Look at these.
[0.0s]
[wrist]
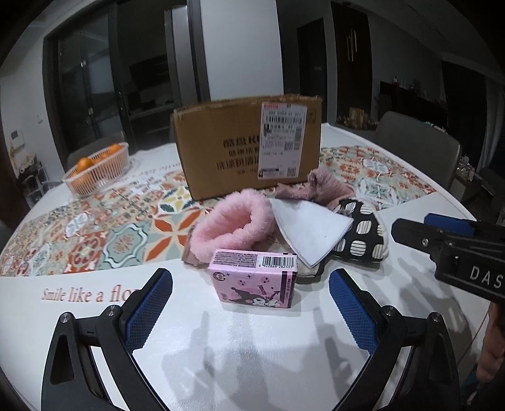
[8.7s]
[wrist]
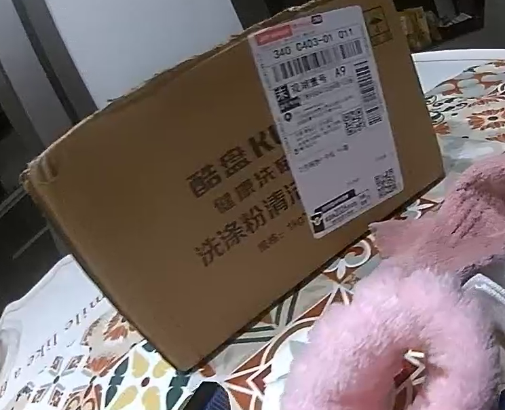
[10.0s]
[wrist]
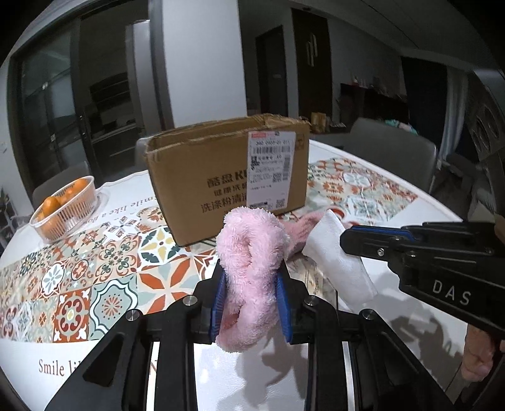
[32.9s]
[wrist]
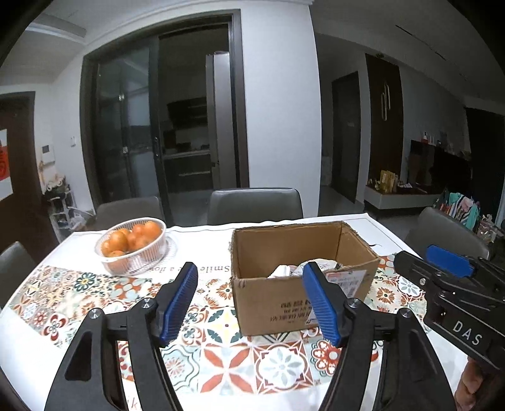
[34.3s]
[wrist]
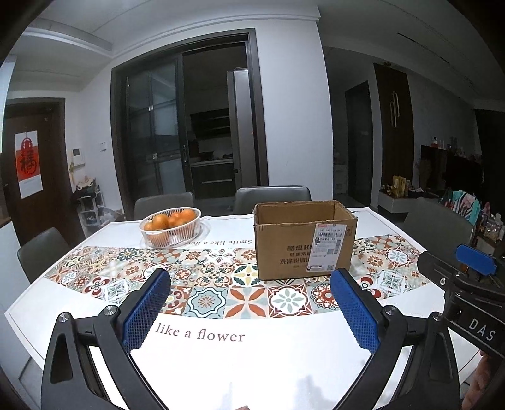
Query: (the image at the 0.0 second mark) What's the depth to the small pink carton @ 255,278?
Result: 5.7 inches.
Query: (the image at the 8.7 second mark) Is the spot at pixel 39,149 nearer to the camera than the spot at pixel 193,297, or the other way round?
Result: The spot at pixel 193,297.
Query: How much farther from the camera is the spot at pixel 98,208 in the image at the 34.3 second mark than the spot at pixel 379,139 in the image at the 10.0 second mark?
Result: 43.4 inches.
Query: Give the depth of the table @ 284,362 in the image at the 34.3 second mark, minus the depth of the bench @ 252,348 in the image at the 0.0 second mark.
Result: 4.1 inches.
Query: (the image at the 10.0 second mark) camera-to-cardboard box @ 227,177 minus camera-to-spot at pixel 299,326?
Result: 7.0 inches.
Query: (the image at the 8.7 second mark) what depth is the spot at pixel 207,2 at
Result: 54.2 inches.
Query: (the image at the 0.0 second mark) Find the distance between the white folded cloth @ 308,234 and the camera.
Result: 7.4 inches.
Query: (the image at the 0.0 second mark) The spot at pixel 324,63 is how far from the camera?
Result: 79.2 inches.
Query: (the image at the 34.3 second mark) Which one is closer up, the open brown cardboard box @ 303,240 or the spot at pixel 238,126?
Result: The open brown cardboard box @ 303,240.
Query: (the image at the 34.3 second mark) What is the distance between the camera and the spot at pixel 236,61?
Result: 78.2 inches.
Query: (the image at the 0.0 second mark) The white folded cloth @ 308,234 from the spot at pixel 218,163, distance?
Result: 6.8 inches.
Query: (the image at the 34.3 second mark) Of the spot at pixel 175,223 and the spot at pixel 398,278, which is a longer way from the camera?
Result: The spot at pixel 175,223.
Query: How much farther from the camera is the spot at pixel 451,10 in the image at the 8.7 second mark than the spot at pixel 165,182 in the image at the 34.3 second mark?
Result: 28.1 inches.
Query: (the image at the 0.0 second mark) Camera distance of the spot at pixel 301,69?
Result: 105.5 inches.
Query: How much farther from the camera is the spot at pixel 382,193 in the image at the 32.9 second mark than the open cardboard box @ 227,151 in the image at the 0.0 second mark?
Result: 65.8 inches.
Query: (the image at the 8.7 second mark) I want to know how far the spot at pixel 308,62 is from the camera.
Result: 8.6 inches.
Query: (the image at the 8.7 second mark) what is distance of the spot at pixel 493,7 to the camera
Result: 21.8 inches.
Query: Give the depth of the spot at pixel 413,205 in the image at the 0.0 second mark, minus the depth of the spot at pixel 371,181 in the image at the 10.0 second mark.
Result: -5.8 inches.
